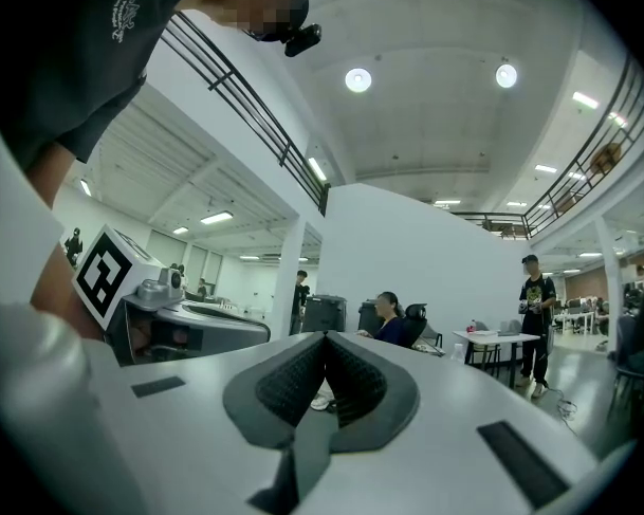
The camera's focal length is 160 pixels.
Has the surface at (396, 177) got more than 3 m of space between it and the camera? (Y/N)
Y.
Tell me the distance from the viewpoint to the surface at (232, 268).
6.43 m.
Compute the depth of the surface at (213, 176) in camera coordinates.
2.00 m.
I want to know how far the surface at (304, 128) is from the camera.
3.14 m.
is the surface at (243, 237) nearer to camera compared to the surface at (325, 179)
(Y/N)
Y.
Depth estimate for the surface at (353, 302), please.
2.69 m.
